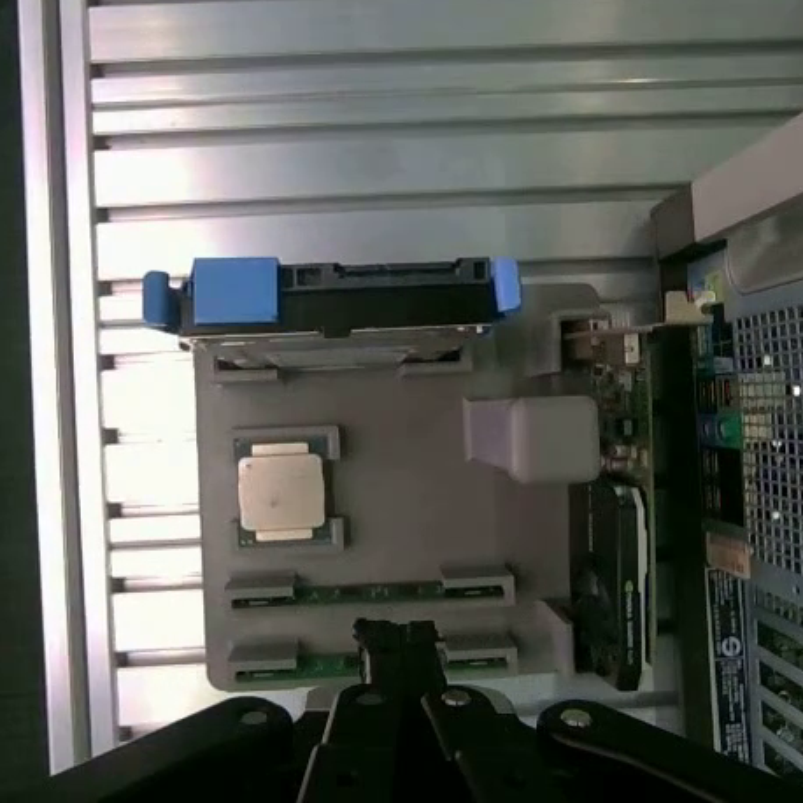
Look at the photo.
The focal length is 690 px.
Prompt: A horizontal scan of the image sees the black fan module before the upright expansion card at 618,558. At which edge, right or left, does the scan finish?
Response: Right.

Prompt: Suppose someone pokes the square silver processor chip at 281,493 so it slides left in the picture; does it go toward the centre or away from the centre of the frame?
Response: Away from the centre.

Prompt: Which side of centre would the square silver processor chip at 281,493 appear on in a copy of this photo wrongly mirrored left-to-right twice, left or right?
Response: Left.

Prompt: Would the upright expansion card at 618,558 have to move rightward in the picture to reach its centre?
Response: No.

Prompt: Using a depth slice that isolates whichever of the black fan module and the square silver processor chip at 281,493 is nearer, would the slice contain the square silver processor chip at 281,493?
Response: No.

